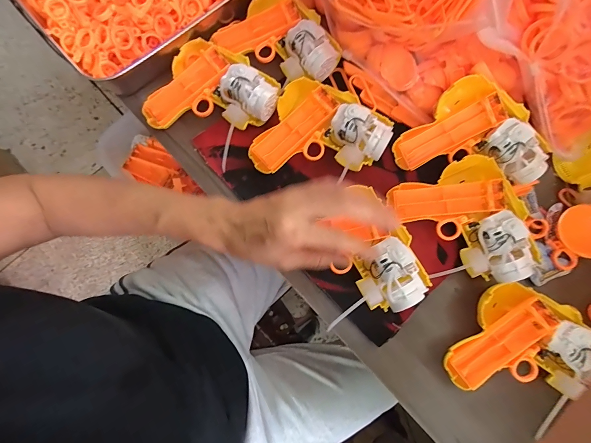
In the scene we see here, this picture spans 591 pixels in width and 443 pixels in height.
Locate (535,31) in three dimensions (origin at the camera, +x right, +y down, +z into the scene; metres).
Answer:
(0.245, -0.194, 0.317)

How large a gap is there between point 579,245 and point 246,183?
0.381 meters

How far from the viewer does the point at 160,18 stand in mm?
351

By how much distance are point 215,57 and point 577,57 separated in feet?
1.256

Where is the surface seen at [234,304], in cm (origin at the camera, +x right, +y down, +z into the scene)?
(-9.0, 12.5, 46.2)

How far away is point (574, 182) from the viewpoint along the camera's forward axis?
14.37 inches

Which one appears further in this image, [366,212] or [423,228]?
[423,228]

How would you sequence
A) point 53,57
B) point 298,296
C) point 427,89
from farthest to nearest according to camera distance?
1. point 53,57
2. point 298,296
3. point 427,89

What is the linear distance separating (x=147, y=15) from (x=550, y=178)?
507 millimetres

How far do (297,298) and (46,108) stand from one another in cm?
116.3

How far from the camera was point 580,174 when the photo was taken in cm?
37.0

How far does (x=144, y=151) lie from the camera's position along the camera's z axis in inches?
24.17

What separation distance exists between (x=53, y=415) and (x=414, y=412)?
12.46 inches

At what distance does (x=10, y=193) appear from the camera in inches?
10.93

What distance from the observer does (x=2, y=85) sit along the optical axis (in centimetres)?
117.8

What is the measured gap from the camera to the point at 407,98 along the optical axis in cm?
38.2

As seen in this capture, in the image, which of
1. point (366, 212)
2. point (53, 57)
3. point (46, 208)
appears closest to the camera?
point (366, 212)

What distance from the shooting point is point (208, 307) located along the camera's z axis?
0.431 m

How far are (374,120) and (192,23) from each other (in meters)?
0.239

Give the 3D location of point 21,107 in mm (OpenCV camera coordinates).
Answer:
(-1025, -426, 1159)

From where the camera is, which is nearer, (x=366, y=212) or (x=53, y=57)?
(x=366, y=212)

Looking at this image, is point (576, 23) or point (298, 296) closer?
point (576, 23)

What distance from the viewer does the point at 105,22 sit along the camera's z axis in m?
0.351
